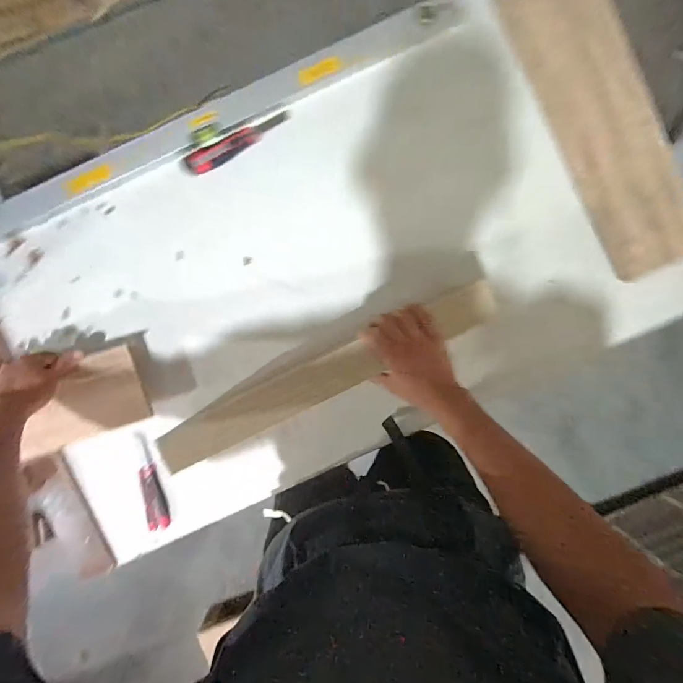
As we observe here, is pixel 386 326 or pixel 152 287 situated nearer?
pixel 386 326

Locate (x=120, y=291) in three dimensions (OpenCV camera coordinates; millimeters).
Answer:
(-414, -95, 685)

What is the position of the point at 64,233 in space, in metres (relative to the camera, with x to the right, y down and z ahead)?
(-0.510, -0.199, 0.672)

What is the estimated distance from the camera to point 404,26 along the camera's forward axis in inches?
25.60

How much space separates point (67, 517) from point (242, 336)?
1.653ft

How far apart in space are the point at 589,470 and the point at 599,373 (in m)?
0.47

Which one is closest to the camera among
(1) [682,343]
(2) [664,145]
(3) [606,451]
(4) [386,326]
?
(4) [386,326]

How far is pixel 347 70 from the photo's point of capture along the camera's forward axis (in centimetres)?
67.7

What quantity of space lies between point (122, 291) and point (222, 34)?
1.92m

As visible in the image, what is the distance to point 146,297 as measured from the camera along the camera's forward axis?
0.69 metres

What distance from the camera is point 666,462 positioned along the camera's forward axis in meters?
1.64

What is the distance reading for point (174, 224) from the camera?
678 mm

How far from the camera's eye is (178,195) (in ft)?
2.21

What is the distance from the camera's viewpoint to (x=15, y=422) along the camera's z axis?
51.5cm

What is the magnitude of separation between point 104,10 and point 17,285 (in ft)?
5.79

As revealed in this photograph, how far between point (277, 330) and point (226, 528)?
1.61 m

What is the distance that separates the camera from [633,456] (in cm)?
165.4

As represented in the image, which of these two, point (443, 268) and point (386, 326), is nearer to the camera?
point (386, 326)

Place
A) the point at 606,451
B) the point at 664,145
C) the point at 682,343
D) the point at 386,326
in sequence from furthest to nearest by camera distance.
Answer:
the point at 606,451 → the point at 682,343 → the point at 664,145 → the point at 386,326

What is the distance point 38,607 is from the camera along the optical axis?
1423 millimetres

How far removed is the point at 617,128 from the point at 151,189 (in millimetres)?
824

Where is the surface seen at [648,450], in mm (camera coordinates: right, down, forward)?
(1385, 492, 1645)

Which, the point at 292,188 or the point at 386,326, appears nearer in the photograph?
the point at 386,326
